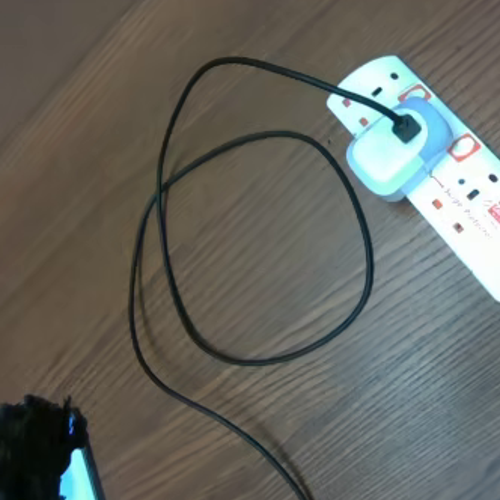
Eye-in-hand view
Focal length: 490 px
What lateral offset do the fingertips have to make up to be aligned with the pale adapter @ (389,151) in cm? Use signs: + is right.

5.3

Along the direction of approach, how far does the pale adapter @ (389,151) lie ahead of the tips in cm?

26.0

